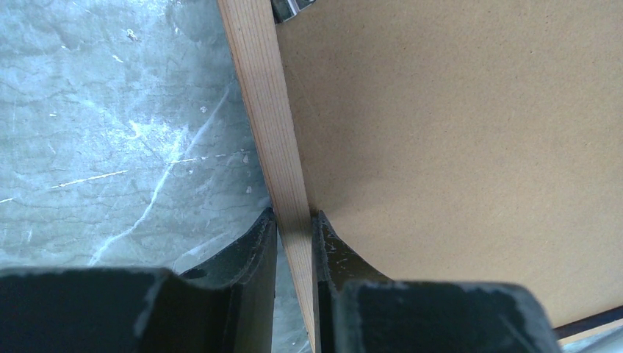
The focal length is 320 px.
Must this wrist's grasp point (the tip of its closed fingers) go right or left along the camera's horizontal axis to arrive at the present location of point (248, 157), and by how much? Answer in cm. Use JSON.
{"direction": "left", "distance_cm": 2.1}

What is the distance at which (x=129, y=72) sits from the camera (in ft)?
0.356

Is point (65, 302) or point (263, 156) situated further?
point (263, 156)

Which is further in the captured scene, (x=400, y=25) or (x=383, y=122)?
(x=383, y=122)

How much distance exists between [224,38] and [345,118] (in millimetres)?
54

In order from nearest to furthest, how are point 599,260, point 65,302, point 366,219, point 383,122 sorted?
point 65,302, point 383,122, point 366,219, point 599,260

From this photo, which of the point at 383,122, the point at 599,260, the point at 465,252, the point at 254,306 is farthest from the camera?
the point at 599,260

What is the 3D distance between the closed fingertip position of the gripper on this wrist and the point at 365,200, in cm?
3.4

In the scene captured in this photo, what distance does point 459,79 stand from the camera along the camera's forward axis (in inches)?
5.09

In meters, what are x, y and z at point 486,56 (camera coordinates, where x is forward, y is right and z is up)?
(0.126, 0.071, 0.049)

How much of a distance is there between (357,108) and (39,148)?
0.394 ft

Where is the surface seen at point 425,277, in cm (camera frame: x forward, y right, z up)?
(20.0, 7.3, -6.3)

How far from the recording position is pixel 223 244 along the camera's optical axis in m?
0.160

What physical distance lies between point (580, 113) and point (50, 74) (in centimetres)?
22.4

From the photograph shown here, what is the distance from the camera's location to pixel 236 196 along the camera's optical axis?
146 millimetres

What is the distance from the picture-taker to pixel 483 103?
5.43 inches

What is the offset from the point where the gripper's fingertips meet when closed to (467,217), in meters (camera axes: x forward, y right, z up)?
(0.028, 0.094, -0.004)

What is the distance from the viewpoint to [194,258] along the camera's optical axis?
160 millimetres

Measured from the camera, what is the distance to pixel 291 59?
0.368 ft

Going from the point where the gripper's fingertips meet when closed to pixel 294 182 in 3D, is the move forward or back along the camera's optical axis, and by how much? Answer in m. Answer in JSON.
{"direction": "back", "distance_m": 0.019}

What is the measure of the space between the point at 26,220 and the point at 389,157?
155 millimetres

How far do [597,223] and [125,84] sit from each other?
28.5 cm

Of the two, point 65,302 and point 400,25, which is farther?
point 400,25

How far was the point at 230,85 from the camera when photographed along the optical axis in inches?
4.67

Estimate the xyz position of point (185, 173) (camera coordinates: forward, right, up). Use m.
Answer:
(0.134, -0.053, 0.002)

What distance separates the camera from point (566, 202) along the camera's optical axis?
19.1 centimetres

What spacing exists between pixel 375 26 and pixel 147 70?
0.082 m
